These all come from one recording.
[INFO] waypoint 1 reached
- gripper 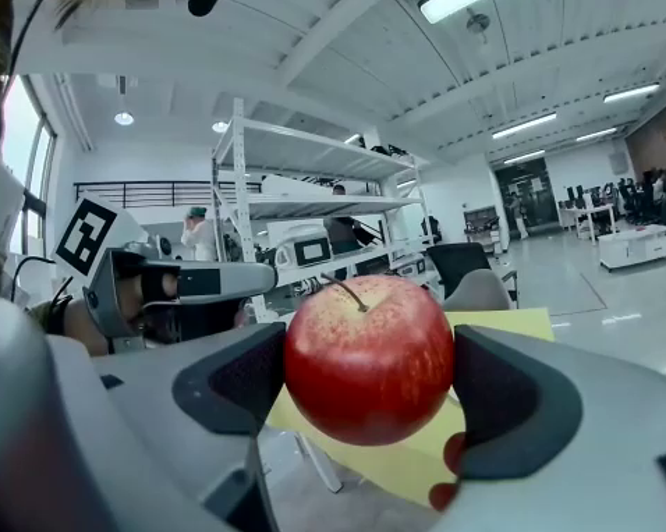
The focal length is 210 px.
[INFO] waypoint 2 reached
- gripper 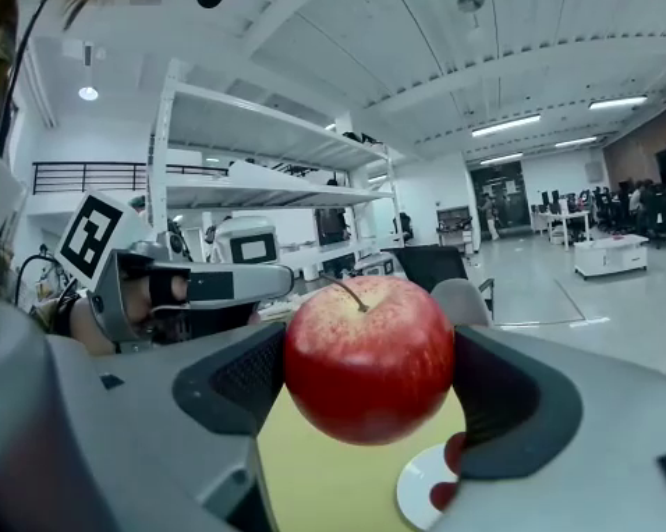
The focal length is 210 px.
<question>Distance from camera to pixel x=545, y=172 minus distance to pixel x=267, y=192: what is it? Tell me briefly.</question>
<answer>Around 2.02 m, I think.</answer>
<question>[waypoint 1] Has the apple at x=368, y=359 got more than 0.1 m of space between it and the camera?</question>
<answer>No</answer>
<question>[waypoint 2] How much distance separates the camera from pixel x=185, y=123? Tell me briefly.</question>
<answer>Roughly 0.91 m.</answer>
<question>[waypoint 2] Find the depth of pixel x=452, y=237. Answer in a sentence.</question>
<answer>It's 4.73 m away.</answer>
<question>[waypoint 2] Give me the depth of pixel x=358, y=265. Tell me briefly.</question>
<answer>Roughly 2.19 m.</answer>
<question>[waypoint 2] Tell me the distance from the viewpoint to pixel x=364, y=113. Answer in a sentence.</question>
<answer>It's about 2.60 m away.</answer>
